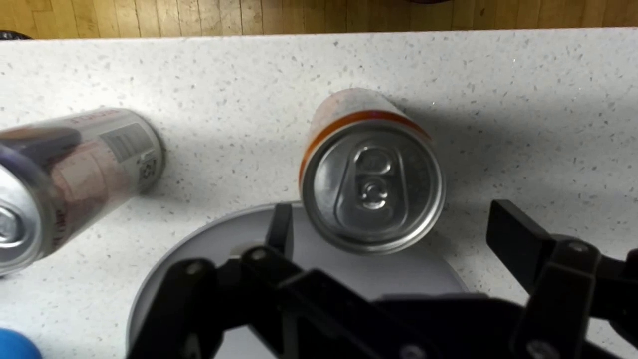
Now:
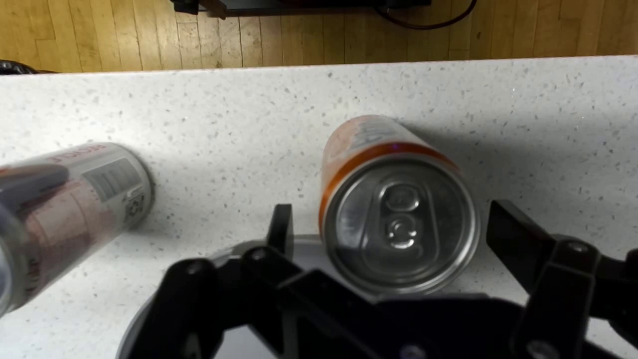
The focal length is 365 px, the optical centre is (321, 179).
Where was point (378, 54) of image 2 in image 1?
[380, 30]
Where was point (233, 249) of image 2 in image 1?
[240, 212]
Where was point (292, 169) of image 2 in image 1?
[298, 137]
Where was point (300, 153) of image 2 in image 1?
[305, 121]
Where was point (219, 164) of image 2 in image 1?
[227, 131]
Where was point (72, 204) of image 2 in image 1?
[91, 162]
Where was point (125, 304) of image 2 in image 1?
[137, 265]
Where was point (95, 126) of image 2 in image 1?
[107, 92]
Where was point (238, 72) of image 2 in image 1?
[246, 40]
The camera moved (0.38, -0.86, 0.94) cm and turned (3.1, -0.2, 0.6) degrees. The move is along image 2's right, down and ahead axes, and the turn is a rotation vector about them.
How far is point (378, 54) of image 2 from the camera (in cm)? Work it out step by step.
Same point in image 1: (380, 30)
Lens distortion: small
Without the rotation = (380, 30) rotated by (-3.1, 0.2, -0.6) degrees = (379, 52)
Disparity in y = 52 - 54 = -2 px, too small to triangulate
Estimated depth ≈ 102.1 cm
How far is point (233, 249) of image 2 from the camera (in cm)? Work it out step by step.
Same point in image 1: (240, 212)
Lens distortion: small
Without the rotation = (240, 212) rotated by (-3.1, 0.2, -0.6) degrees = (241, 233)
Disparity in y = 233 - 249 = -16 px
Pixels from centre = 233 - 179 = 54 px
Depth = (focal length * move down - pixels from centre * move ahead) / disparity = (365 * (-0.86) - 54 * 0.94) / (-16) = (-313.9 - 50.76) / (-16) = -364.66 / (-16) = 22.8 cm
